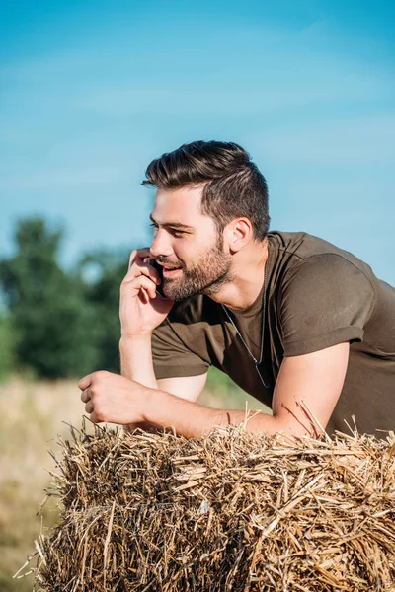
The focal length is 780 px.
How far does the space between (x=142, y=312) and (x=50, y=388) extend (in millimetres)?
21283

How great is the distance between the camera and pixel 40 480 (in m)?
11.0

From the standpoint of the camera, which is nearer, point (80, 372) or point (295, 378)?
point (295, 378)

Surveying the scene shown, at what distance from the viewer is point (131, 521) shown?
2.86 m

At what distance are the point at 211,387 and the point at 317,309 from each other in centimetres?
2596

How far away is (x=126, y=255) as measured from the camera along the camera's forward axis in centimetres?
3956

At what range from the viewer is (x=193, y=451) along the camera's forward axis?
272 centimetres

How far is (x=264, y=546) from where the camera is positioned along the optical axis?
7.78 feet

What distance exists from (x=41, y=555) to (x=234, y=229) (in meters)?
1.65

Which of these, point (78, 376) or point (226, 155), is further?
point (78, 376)

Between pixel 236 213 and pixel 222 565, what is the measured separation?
66.9 inches

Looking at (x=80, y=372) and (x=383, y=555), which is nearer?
(x=383, y=555)

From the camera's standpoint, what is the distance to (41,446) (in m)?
13.9

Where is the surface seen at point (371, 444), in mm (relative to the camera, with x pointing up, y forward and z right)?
(-497, 2623, 583)

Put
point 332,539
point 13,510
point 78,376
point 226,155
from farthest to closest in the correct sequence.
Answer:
point 78,376, point 13,510, point 226,155, point 332,539

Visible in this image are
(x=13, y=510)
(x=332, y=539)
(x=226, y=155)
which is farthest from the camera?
(x=13, y=510)

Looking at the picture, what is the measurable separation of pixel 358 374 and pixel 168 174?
1.28m

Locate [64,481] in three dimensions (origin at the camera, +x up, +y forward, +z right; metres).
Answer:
(-0.80, 3.38, -0.57)

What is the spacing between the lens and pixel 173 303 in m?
4.01

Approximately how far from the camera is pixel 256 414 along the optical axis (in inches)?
116

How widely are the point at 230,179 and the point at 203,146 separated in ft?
0.68

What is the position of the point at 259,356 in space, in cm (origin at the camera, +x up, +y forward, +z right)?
(-30, 384, 30)

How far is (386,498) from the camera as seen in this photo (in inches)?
97.1
